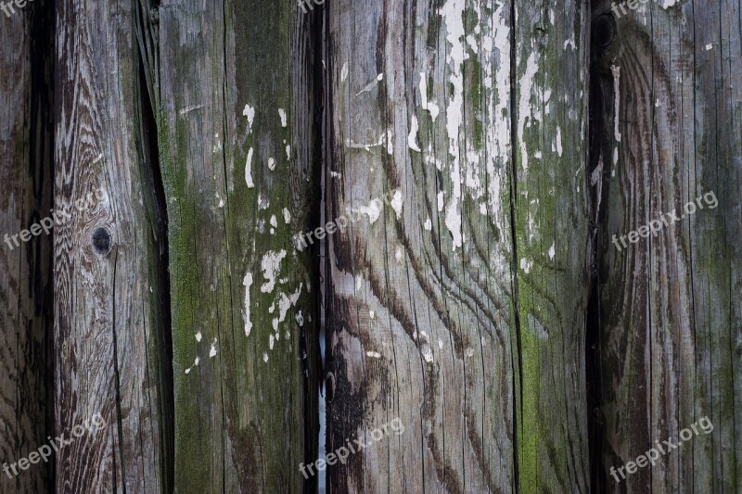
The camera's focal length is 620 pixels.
If you measured straight from the surface at (363, 288) to the white paint flake at pixel (526, 104) with a ruler, what would you get, in m? A rough figure will do.

0.14m.

distance from the surface at (453, 246) to the surface at (522, 332), in m? A rough figure will do.

0.06m.

Please tell me the depth of the white paint flake at pixel (526, 104) as seen from the camera. (Unit: m) A rough figure will do.

0.34m.

So is the surface at (341, 340) further from the camera than 0.2m, would you say? Write 1 for yes and 0 for no.

1

